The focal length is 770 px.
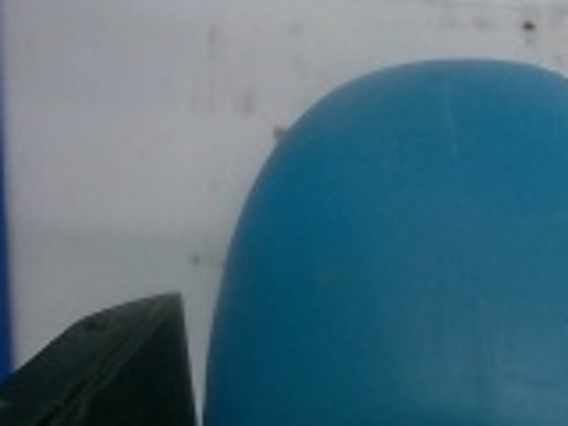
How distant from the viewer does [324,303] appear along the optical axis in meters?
0.06

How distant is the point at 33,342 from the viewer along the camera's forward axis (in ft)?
0.79

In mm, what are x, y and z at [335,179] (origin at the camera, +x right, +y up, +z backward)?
(5, 3, -69)

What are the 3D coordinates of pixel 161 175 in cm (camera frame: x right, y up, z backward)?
(-3.3, 1.0, -23.2)

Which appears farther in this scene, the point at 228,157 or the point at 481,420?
the point at 228,157

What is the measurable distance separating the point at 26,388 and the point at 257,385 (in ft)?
0.09

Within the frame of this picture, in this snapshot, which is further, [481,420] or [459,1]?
[459,1]

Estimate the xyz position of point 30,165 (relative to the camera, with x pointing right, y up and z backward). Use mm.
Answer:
(-69, 13, -237)

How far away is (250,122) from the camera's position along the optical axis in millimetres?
227

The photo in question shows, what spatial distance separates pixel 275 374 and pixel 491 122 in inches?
1.16

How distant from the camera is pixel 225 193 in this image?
0.23 m

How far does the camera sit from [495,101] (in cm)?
7.1

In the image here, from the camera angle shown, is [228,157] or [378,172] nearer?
[378,172]

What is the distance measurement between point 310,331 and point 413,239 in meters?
0.01

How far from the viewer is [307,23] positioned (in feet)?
0.73

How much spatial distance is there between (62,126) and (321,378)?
0.19 m

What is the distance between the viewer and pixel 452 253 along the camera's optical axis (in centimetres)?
6.1

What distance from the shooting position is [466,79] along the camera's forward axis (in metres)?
0.07

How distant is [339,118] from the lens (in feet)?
0.23

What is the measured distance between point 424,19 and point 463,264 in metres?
0.17
